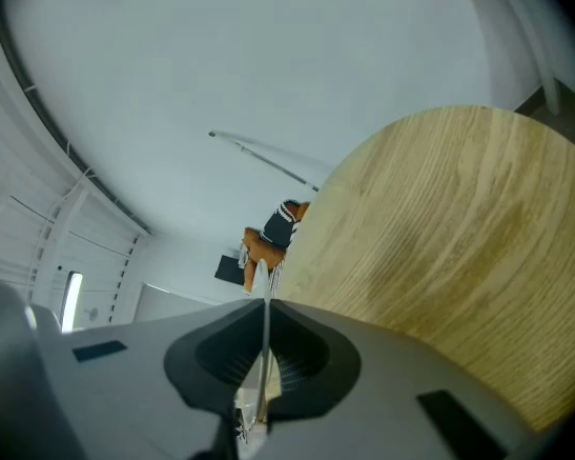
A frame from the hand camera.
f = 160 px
Operator: what depth is pixel <216, 164> at
(A) 109.4 inches
(B) 72.5 inches
(C) 31.9 inches
(D) 48.1 inches
Robot: C
Operator: distance camera pixel <155, 266>
(A) 95.1 inches
(B) 151.7 inches
(C) 386.2 inches
(D) 242.0 inches
Robot: A
Operator: So how far away from us is pixel <198, 120> in this picture?
(A) 14.9 inches
(B) 30.9 inches
(C) 21.5 inches
Robot: C
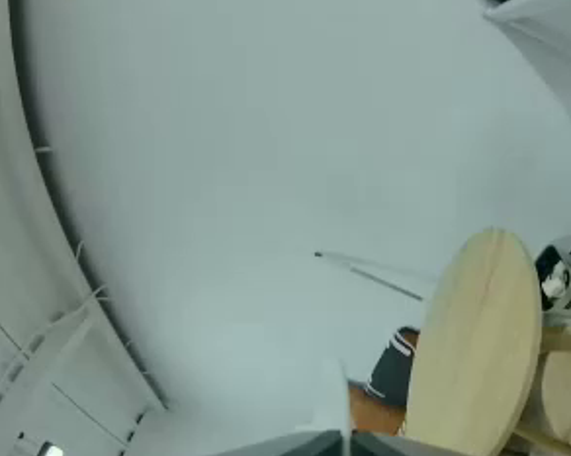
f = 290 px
Operator: what depth is pixel <431, 263> at
(A) 44.3 inches
(B) 20.3 inches
(C) 9.3 inches
(D) 97.0 inches
Robot: A
Operator: distance camera pixel <556, 116>
(A) 6.0 inches
(B) 27.0 inches
(C) 12.7 inches
(D) 57.5 inches
Robot: B
Operator: So how far away from us is the table at <474, 347> in this picture?
(A) 8.2 inches
(B) 17.6 inches
Robot: B
